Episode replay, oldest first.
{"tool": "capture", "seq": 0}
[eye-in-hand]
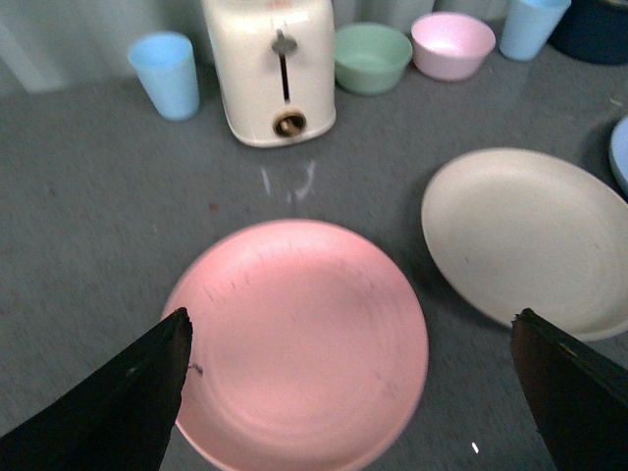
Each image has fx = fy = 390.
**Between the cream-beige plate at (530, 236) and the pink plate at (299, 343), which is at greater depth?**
cream-beige plate

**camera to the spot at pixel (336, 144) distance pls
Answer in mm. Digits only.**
494

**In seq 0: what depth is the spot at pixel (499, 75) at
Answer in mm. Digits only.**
576

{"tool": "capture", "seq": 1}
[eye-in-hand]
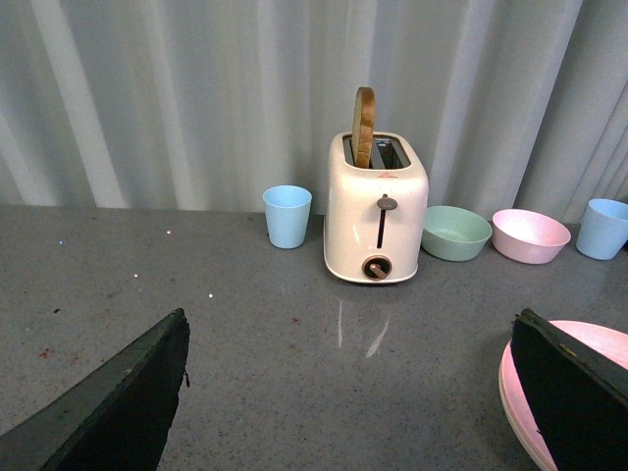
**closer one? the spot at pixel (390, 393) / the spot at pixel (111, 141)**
spot at pixel (390, 393)

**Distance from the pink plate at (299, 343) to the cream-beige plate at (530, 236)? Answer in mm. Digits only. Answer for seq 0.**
263

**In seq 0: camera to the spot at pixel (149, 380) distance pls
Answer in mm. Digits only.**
78

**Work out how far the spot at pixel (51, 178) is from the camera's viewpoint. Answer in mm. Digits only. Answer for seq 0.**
466

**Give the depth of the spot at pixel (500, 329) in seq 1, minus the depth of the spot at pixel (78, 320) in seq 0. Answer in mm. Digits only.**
135

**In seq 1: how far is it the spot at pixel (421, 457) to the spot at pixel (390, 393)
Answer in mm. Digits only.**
70

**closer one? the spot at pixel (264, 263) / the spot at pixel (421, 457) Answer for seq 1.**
spot at pixel (421, 457)

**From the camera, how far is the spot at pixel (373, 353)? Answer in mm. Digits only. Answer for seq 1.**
457

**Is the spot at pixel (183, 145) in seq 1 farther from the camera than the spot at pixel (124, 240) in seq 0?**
Yep

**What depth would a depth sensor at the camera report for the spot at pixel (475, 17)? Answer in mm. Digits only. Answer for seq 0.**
648

